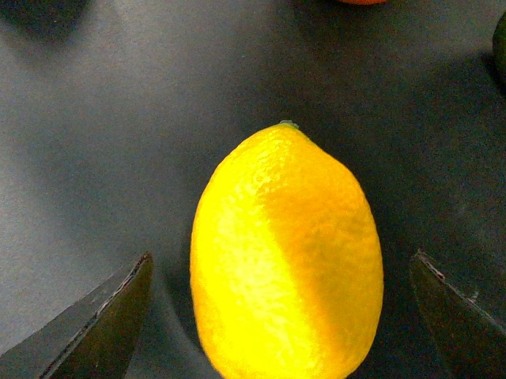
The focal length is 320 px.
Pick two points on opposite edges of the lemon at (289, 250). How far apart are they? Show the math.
Actual size ≈ 5.5 cm
Edge pixels: (191, 250), (379, 250)
Apparent size = 379 − 191 = 188 px
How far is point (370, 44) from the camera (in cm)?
17.2
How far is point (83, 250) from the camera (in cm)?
12.5
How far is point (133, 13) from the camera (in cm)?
15.6
